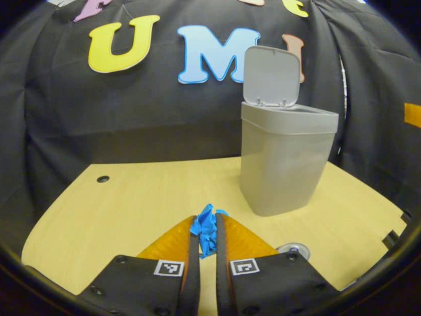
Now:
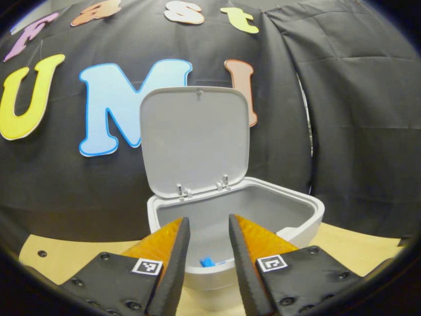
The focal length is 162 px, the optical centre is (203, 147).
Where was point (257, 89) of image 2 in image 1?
[306, 58]
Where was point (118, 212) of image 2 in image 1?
[197, 130]
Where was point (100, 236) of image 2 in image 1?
[174, 151]
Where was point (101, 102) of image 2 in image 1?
[197, 49]
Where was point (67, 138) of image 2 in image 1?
[163, 71]
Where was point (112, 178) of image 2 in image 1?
[199, 102]
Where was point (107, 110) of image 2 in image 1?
[201, 54]
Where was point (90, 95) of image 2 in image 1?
[188, 43]
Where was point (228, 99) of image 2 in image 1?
[290, 58]
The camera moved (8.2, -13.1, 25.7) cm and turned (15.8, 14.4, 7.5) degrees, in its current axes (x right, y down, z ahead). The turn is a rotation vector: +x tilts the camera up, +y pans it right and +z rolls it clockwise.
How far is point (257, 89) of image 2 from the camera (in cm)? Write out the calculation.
In image 1: (306, 58)
Lens distortion: too large to triangulate
Depth ≈ 75.5 cm
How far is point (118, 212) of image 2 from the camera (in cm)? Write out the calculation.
In image 1: (197, 130)
Lens distortion: too large to triangulate
Depth ≈ 47.6 cm
